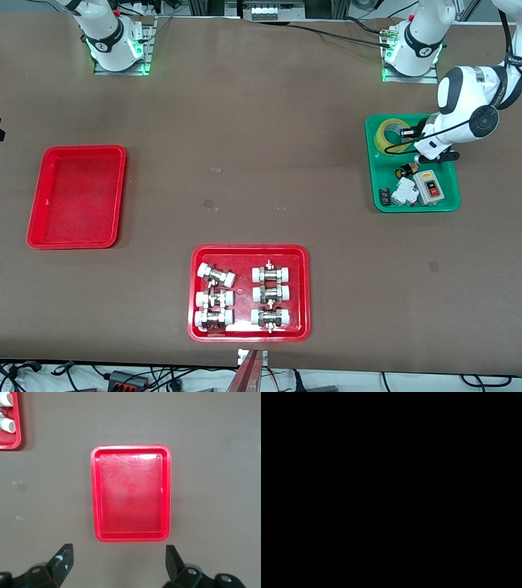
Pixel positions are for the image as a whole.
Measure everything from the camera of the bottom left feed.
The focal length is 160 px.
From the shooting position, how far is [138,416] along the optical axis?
528 millimetres

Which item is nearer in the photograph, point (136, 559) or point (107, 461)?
point (107, 461)

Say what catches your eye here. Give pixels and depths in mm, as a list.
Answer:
- red tray (130, 494): 564 mm

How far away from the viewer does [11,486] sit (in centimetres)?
56.5

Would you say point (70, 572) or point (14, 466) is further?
point (70, 572)

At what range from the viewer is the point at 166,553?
0.472 ft

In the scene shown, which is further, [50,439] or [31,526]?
[31,526]

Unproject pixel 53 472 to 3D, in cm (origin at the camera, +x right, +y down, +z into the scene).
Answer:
(-27.6, -6.4, 55.7)

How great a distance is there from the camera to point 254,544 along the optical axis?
58.8 centimetres

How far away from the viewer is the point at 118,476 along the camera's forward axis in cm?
55.5

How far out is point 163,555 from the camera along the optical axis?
596 millimetres

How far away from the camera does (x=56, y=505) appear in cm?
57.3

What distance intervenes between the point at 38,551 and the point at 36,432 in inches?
17.26

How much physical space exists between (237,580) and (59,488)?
0.573 meters

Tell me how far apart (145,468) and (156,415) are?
0.180 metres

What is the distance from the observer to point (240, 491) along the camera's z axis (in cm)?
56.1

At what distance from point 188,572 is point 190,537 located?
0.529 m

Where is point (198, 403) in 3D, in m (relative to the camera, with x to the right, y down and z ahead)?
(0.224, -0.290, 0.521)
